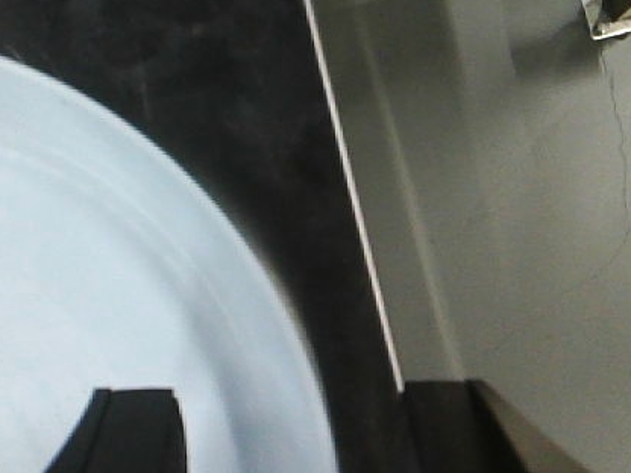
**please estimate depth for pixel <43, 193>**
14.6 cm

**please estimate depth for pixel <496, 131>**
96.5 cm

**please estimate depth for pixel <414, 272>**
95.9 cm

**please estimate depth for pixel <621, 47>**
96.0 cm

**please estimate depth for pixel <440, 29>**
98.5 cm

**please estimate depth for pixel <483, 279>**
95.5 cm

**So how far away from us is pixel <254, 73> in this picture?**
15.6 cm

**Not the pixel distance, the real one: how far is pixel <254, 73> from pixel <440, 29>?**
88.0 cm

